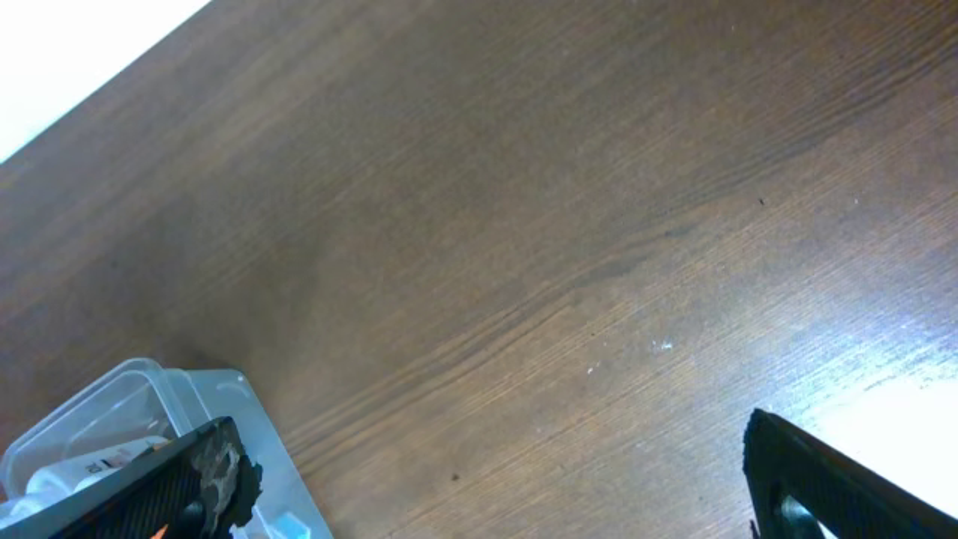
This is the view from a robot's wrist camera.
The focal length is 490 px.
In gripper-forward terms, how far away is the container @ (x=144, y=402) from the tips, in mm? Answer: 191 mm
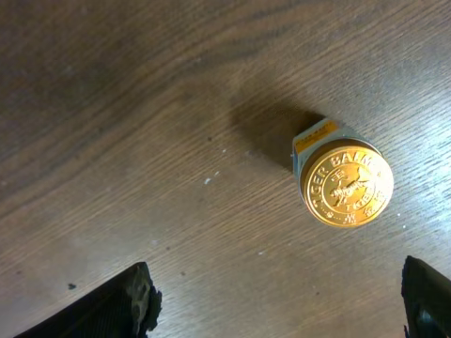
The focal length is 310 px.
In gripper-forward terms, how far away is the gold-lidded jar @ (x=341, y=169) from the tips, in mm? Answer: 44 mm
